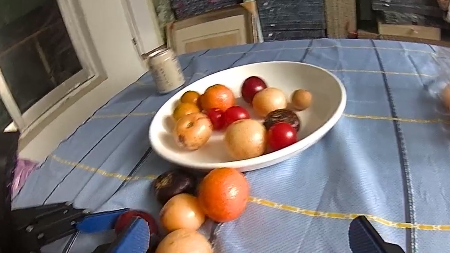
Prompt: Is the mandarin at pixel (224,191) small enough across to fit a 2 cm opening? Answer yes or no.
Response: no

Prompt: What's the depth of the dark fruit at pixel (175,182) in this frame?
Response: That's 24.0 cm.

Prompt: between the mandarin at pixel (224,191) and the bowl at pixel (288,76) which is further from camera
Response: The bowl is further.

